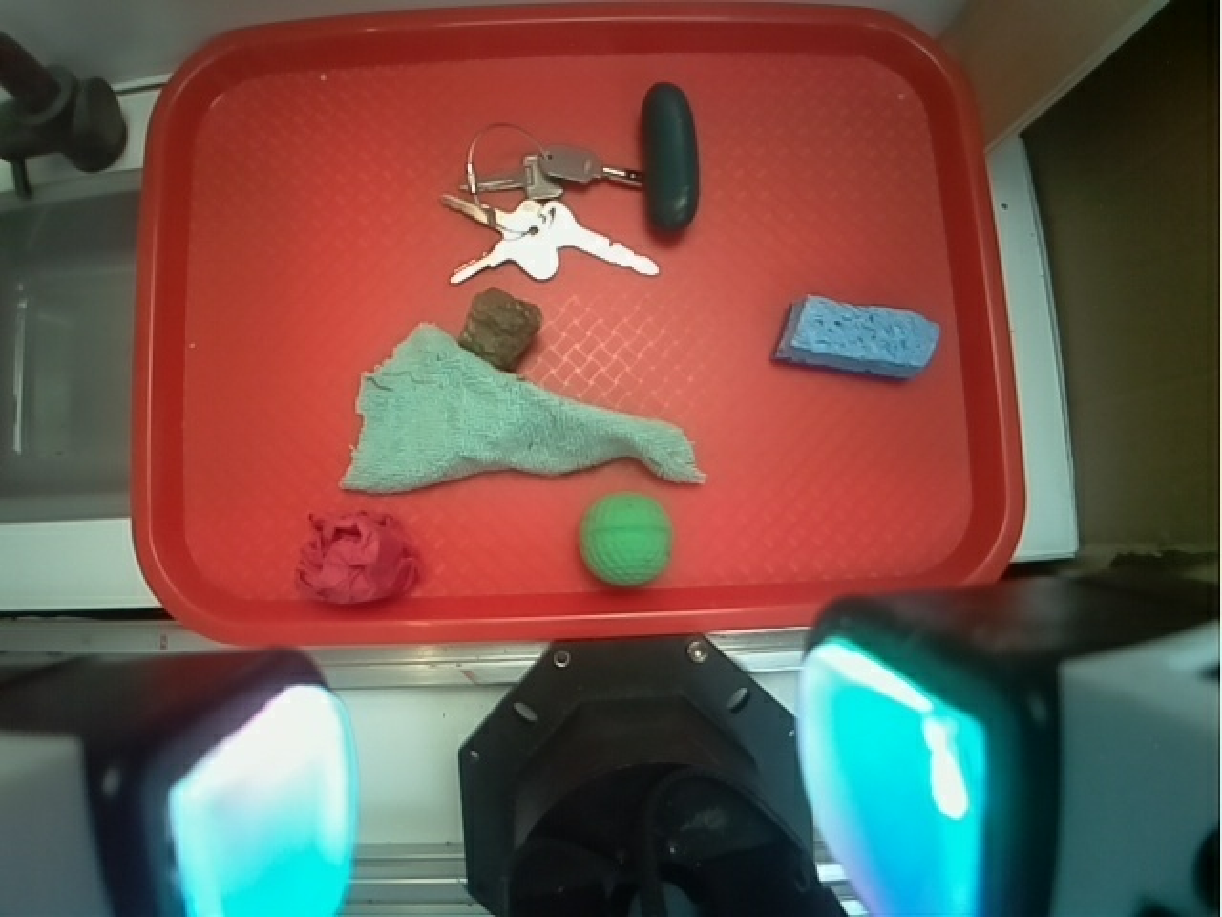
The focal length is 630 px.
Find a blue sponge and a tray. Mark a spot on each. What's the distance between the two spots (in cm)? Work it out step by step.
Blue sponge: pixel (858, 337), depth ≈ 31.9 cm
Tray: pixel (266, 230), depth ≈ 33.4 cm
Difference in the image plane ≈ 32.0 cm
Depth difference = 33.4 - 31.9 = 1.5 cm
Distance = sqrt(difference in the image plane^2 + depth difference^2) = sqrt(32.0^2 + 1.5^2) = 32.0 cm
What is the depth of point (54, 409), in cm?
33.6
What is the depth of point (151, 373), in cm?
31.1
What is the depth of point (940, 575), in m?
0.317
